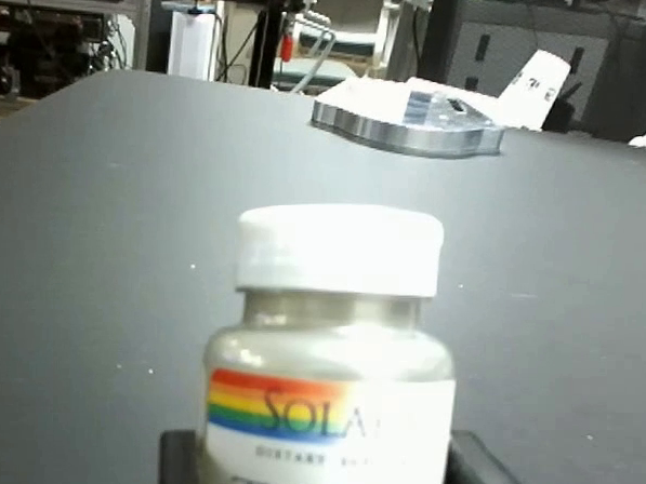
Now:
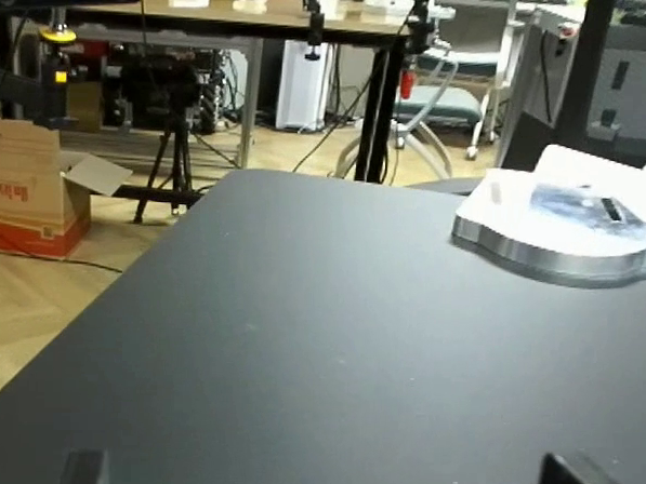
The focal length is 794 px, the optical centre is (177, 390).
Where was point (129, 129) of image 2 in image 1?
[16, 97]
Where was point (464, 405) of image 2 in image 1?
hidden
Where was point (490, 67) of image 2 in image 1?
[368, 47]
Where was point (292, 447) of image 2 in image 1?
[144, 239]
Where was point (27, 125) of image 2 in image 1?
out of view
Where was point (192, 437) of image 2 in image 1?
[47, 230]
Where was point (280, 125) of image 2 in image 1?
hidden
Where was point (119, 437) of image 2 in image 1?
out of view
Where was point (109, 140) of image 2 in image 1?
out of view
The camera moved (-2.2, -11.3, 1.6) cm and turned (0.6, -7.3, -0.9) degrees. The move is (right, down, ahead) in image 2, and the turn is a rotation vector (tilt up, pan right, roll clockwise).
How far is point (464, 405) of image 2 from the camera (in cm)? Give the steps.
In image 1: hidden, so can't triangulate
Depth ≈ 48.4 cm
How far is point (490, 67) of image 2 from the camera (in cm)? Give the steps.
In image 1: (368, 47)
Lens distortion: small
Without the rotation = (368, 47) rotated by (-0.6, 7.3, 0.9) degrees = (483, 47)
Shift in y = 47 - 67 = -20 px
Pixels from centre = 47 - 390 = -343 px
Depth = (focal length · move down - pixels from centre · move ahead) / shift = (794 · (-11.3) - (-343) · 1.6) / (-20) = (-8972.2 - (-548.8)) / (-20) = -8423.4 / (-20) = 421.2 cm
